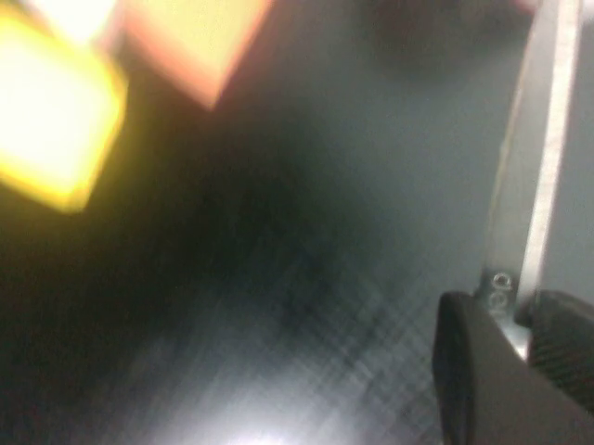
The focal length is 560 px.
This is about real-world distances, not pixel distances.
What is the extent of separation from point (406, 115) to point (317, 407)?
0.12 m

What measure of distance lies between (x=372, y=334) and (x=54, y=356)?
11.7 centimetres

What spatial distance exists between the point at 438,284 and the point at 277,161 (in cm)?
8.3

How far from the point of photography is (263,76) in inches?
7.80

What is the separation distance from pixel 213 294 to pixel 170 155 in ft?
0.17

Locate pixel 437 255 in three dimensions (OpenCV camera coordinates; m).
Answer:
(0.060, 0.011, 0.227)

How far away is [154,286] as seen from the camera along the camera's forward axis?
19.9cm

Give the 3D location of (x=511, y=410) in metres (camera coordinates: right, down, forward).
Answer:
(0.029, 0.024, 0.074)

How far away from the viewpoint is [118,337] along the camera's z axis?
0.648ft

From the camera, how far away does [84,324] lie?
194 millimetres

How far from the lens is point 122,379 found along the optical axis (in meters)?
0.20

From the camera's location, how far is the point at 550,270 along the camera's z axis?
0.24 meters

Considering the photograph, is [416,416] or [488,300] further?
[416,416]

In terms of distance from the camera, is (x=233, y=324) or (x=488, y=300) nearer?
(x=488, y=300)

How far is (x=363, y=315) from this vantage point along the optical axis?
8.63 inches

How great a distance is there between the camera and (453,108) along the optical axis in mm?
225

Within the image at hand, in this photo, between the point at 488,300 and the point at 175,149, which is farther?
the point at 175,149

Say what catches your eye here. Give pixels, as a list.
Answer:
- blades [543, 158]
